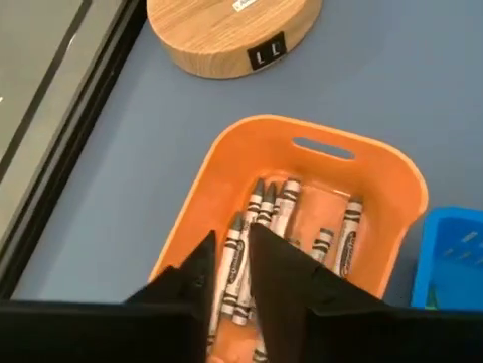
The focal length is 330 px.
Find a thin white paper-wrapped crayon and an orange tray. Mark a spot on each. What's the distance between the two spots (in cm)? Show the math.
Thin white paper-wrapped crayon: pixel (236, 270), depth ≈ 20.4 cm
Orange tray: pixel (273, 147), depth ≈ 19.5 cm
Difference in the image plane ≈ 7.9 cm
Depth difference = 20.4 - 19.5 = 0.9 cm
Straight-line distance = sqrt(difference in the image plane^2 + depth difference^2) = sqrt(7.9^2 + 0.9^2) = 8.0 cm
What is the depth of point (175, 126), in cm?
26.4
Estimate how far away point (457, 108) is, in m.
0.196
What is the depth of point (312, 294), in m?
0.062
